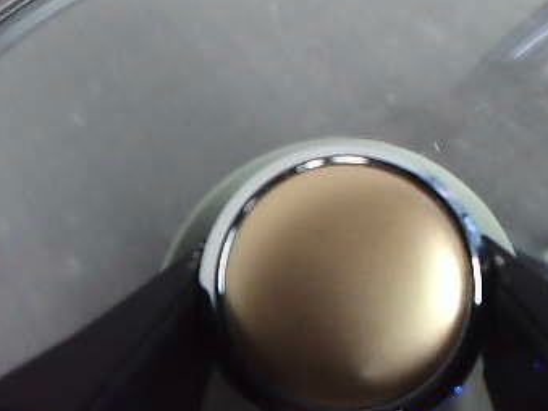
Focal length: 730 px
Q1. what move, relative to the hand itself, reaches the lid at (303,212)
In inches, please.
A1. Head 0.2 inches to the left, 0.8 inches up and 0.8 inches back.

